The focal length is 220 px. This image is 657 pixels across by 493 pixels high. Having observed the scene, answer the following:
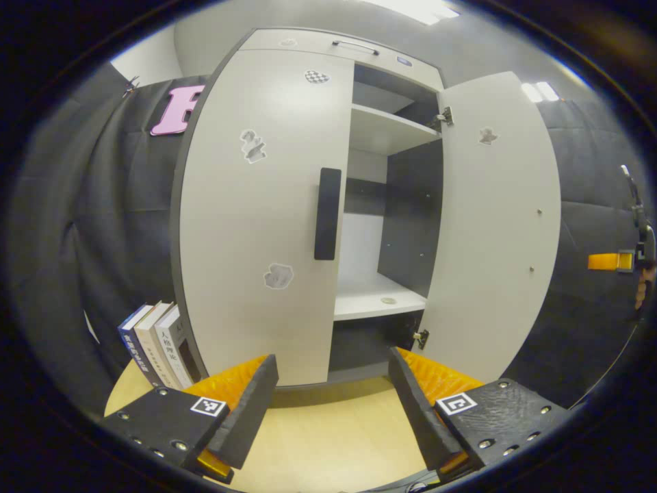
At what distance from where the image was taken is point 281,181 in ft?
1.089

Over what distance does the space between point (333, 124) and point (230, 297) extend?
390 millimetres

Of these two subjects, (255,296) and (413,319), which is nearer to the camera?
(255,296)

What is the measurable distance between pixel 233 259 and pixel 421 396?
332 mm

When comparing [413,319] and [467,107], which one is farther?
[413,319]

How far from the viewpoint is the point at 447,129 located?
14.18 inches

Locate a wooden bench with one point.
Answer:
(332, 431)

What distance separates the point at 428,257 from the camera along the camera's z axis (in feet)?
1.525

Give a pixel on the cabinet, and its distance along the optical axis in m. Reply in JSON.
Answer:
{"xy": [277, 205], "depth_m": 0.338}

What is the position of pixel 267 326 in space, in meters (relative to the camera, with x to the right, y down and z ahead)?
(-0.114, 0.167, 0.370)

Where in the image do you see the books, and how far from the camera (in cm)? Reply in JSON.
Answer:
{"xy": [157, 346], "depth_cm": 34.7}

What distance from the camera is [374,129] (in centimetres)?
42.2

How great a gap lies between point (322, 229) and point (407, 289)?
338 millimetres

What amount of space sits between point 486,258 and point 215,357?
1.852 feet

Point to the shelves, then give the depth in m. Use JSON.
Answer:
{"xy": [383, 130], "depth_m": 0.421}

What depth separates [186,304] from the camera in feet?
1.055

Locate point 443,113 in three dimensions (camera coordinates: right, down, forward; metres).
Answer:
(0.261, -0.349, 0.362)

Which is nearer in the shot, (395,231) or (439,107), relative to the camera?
(439,107)

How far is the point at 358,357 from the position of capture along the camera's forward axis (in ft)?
1.736

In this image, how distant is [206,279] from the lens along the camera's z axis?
0.324 meters

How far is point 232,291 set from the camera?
340 mm
